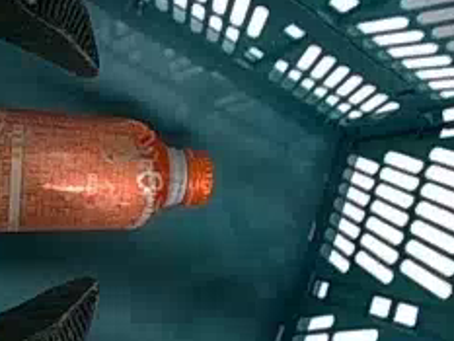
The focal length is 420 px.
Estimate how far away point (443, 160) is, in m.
0.290
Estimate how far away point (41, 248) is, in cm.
27.4
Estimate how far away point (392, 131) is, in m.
0.341
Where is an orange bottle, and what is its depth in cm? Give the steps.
Position in the image: (63, 172)
Edge pixels: (84, 115), (84, 228)
Span in the image = 228 - 115 = 113 px
Physical span ~ 6.1 cm
Depth = focal length * physical span / span in the image = 420 * 6.1 / 113 = 22.7 cm
